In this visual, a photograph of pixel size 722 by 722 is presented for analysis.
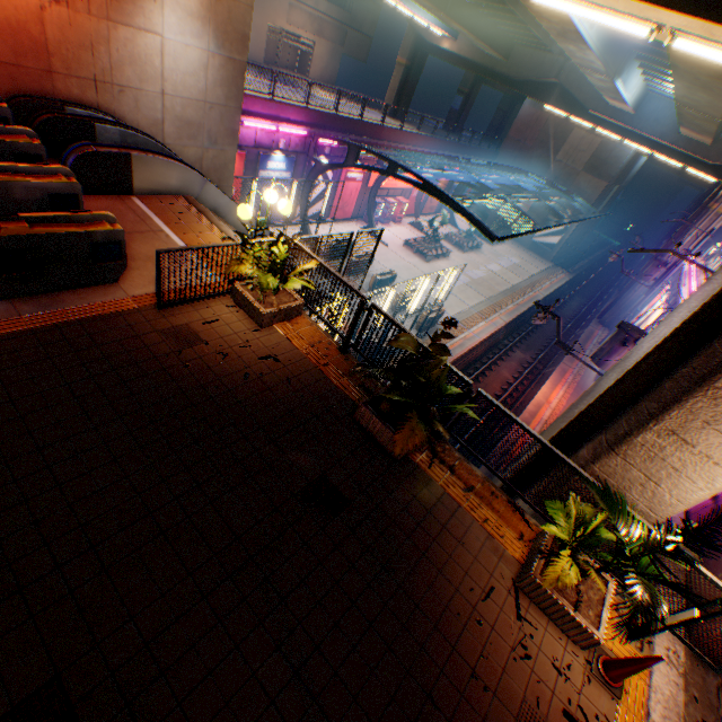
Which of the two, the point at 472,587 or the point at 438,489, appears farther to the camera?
the point at 438,489

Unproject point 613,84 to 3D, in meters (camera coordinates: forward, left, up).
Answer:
(19.52, -13.63, 14.97)

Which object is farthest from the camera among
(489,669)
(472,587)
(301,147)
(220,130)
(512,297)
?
(512,297)

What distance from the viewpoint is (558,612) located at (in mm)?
4688

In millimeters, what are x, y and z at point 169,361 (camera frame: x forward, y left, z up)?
(5848, 3097, -9)

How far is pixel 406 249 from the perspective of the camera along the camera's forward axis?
98.5ft

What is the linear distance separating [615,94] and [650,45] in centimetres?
654

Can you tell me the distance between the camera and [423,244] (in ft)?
97.6

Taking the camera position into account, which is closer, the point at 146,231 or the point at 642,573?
the point at 642,573

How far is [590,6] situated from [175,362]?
8.22m

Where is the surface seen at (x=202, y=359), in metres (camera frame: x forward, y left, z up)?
(6.11, 2.68, 0.03)

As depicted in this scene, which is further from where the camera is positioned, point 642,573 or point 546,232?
point 546,232

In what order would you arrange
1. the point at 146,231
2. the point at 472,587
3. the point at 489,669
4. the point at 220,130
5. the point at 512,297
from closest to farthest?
the point at 489,669 < the point at 472,587 < the point at 146,231 < the point at 220,130 < the point at 512,297

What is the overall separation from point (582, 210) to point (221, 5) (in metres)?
39.6

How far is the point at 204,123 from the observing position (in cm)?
1346

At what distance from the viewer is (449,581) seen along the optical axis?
4.79 meters

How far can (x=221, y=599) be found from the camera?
3832mm

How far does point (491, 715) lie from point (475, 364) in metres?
20.3

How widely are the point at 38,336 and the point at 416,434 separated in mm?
5796

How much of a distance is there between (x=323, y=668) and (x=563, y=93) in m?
40.4

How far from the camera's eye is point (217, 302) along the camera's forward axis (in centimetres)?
730

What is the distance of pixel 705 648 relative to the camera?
5258 mm

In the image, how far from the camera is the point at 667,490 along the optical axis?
535 cm
